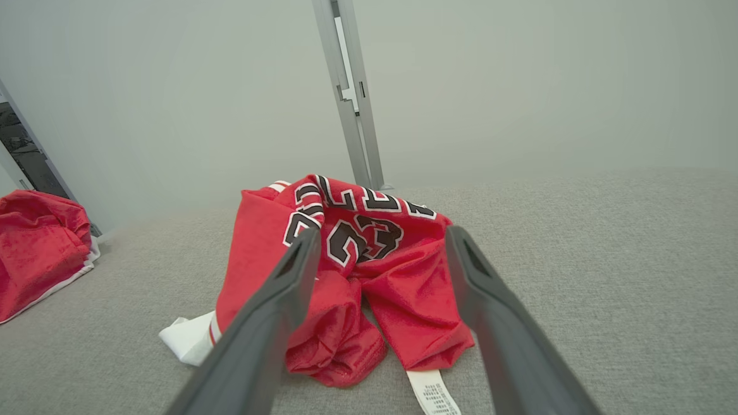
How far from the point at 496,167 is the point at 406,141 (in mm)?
219

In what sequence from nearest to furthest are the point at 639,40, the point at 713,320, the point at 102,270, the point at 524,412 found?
the point at 524,412, the point at 713,320, the point at 102,270, the point at 639,40

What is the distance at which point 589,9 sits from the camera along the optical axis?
0.57 metres

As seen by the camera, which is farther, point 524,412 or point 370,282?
point 370,282

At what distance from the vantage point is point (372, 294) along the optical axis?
0.823 ft

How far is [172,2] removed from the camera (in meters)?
0.70

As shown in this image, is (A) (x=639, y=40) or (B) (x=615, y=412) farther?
(A) (x=639, y=40)

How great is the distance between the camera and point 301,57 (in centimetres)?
70.8

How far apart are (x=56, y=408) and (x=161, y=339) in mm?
93

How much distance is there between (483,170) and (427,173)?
0.432 ft

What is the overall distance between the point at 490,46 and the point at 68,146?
1.20 m

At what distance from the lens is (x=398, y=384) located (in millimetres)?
207

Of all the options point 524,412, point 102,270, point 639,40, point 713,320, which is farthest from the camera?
point 639,40

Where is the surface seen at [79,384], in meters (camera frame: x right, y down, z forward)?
(-0.253, 0.155, 0.261)

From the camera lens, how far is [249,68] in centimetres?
73.7

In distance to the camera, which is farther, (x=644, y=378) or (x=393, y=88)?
(x=393, y=88)

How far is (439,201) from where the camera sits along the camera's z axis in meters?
0.42

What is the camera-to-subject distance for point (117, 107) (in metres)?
0.84

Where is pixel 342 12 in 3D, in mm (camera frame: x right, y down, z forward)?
(-55, -410, 656)

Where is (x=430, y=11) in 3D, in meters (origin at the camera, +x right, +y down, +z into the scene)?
(0.124, -0.391, 0.622)

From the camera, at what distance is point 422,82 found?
2.249ft

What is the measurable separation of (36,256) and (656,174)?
0.82 m

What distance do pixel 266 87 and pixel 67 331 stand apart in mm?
606
